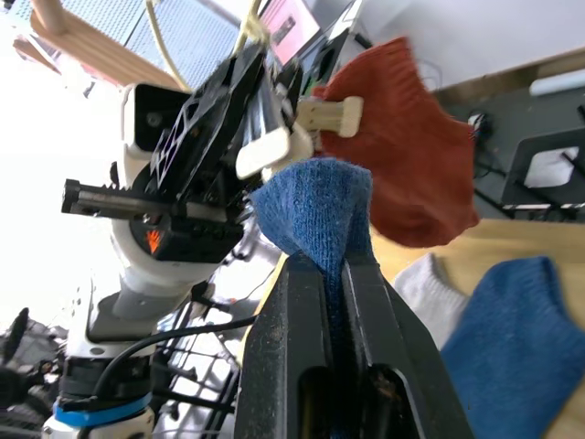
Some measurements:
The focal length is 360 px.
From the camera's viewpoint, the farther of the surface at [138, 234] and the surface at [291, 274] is the surface at [138, 234].
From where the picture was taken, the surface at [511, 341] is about 25 cm away.
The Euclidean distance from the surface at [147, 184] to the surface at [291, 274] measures 13 cm.
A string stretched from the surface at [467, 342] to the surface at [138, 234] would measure 25 cm.
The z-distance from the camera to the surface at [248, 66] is 12 cm.
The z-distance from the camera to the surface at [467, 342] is 28 cm.
